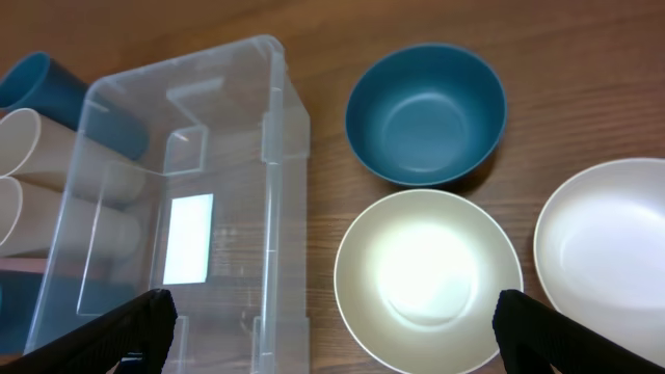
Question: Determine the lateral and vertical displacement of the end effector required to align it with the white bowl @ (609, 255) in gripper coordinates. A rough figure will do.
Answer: right 11 inches; down 5 inches

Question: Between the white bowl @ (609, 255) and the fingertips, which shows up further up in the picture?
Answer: the white bowl @ (609, 255)

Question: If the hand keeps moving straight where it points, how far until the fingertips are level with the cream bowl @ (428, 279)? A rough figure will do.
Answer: 9 inches

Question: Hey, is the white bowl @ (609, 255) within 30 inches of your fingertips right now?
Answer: yes

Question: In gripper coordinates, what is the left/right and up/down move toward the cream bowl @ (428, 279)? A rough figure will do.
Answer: right 4 inches; down 7 inches

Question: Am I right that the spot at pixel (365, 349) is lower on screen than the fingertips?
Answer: yes

